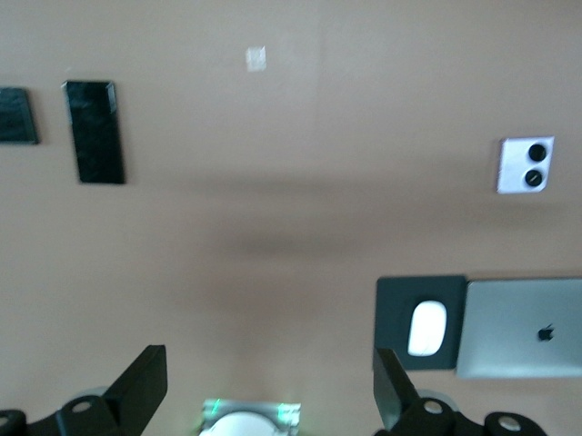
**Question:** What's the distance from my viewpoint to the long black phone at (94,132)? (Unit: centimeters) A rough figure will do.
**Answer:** about 54cm

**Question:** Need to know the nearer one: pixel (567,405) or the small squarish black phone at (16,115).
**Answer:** the small squarish black phone at (16,115)

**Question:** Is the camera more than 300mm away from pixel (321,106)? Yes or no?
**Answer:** yes

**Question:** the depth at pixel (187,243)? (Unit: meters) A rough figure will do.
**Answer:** about 0.60m

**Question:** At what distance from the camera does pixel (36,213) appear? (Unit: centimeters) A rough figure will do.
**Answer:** about 59cm

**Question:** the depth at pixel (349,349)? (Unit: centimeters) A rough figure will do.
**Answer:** about 67cm

